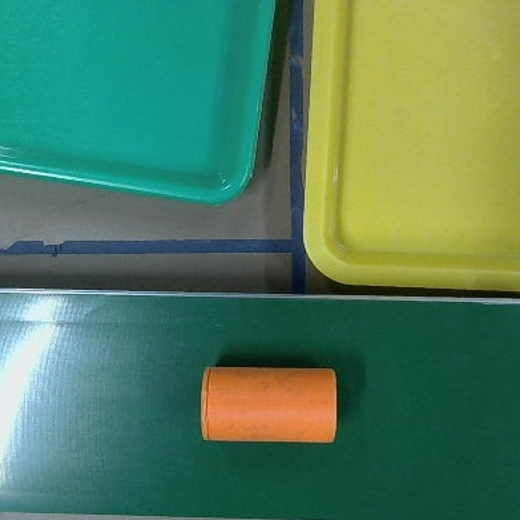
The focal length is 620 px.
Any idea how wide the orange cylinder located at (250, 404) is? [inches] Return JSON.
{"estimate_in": 1.7}
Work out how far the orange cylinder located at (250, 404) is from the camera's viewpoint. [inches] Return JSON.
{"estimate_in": 14.5}
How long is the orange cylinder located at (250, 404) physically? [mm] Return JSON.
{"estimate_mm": 80}
